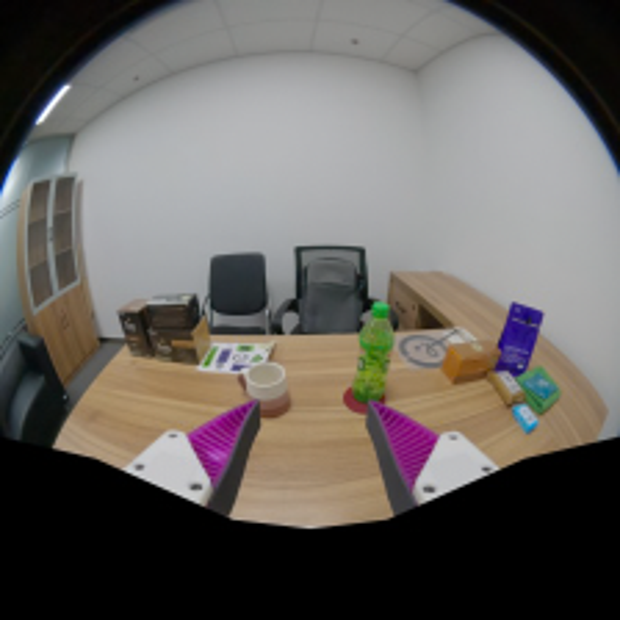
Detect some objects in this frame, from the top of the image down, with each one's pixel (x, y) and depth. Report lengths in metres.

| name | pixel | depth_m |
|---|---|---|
| black office chair | [330, 280] | 1.269 |
| black office chair | [236, 286] | 1.485 |
| dark brown box | [167, 311] | 0.510 |
| wooden cabinet | [413, 314] | 1.132 |
| dark brown box | [134, 316] | 0.518 |
| green plastic bottle | [377, 336] | 0.398 |
| dark brown box | [167, 344] | 0.542 |
| orange cardboard box | [463, 361] | 0.457 |
| white mug | [267, 383] | 0.464 |
| red round coaster | [350, 399] | 0.468 |

